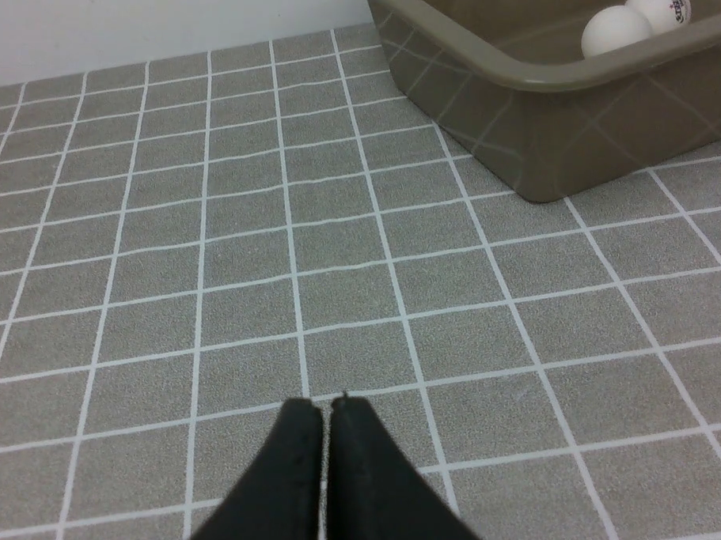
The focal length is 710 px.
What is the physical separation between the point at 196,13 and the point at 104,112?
104 millimetres

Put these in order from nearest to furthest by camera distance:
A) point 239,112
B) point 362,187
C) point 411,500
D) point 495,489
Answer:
point 411,500 < point 495,489 < point 362,187 < point 239,112

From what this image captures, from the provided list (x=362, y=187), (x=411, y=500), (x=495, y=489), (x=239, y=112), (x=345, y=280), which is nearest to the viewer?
(x=411, y=500)

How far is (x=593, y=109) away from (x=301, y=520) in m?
0.286

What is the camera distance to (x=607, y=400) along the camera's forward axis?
284 mm

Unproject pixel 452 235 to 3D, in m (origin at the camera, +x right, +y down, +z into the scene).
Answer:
(0.046, -0.018, 0.364)

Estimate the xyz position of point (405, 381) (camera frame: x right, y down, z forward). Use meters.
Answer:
(0.019, 0.046, 0.298)

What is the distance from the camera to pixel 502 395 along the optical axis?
28.9cm

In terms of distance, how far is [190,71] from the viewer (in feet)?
1.744

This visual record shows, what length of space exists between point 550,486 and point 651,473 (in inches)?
1.40

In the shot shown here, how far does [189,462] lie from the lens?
0.275 meters

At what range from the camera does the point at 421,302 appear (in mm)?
331

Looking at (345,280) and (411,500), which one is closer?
(411,500)

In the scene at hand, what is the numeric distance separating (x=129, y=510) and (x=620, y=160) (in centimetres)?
27.7

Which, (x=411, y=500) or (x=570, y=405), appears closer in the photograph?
(x=411, y=500)

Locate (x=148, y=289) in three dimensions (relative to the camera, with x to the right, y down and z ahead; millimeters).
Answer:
(-106, 10, 352)

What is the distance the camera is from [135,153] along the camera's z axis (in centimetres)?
45.0

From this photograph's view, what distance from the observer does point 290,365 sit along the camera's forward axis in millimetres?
308

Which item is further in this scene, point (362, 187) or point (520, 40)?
point (520, 40)

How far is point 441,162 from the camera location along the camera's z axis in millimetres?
414

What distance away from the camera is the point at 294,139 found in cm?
44.6

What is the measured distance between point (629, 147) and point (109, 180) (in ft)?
0.958

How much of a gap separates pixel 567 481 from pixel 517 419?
0.030 metres
